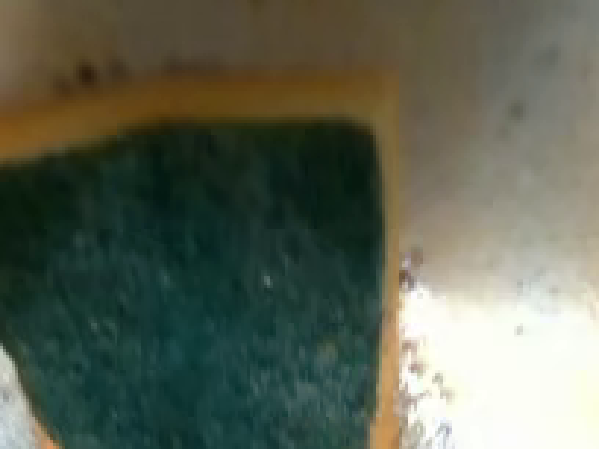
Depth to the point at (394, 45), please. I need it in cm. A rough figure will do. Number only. 12
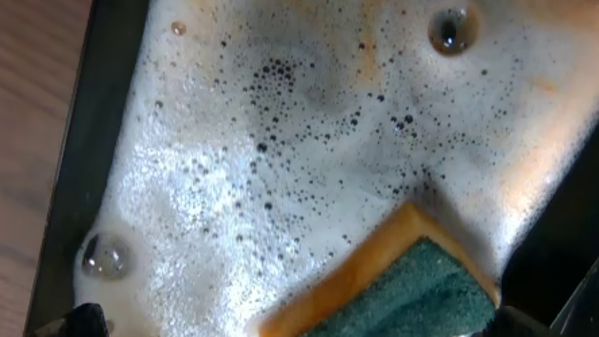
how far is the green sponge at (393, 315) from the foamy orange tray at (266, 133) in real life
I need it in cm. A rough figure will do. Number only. 9
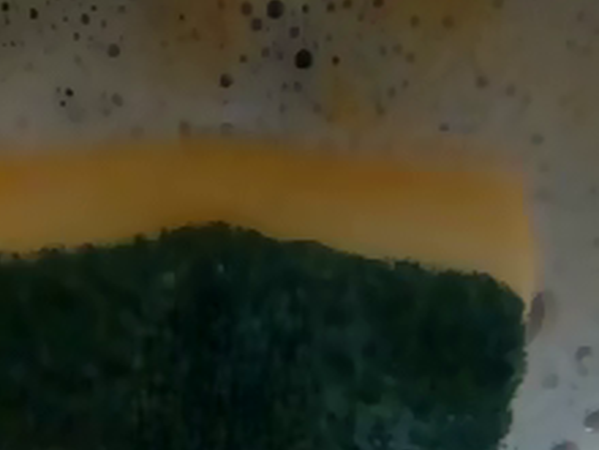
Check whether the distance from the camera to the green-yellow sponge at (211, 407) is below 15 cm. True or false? True.
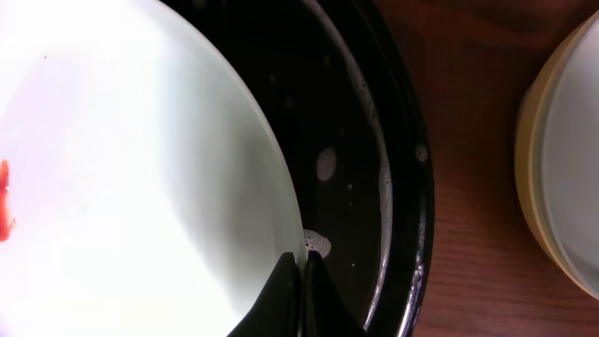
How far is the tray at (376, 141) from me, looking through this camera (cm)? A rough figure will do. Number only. 16
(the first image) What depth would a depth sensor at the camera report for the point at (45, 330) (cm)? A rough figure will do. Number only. 11
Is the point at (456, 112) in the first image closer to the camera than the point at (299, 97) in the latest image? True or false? True.
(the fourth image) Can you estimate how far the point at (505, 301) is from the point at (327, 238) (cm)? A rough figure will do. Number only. 12
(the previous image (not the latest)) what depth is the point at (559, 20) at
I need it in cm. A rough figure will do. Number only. 9
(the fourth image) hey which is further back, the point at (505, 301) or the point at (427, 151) point at (505, 301)
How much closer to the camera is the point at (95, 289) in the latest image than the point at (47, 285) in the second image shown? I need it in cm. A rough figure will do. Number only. 4
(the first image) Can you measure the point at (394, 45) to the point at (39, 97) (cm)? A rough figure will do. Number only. 5
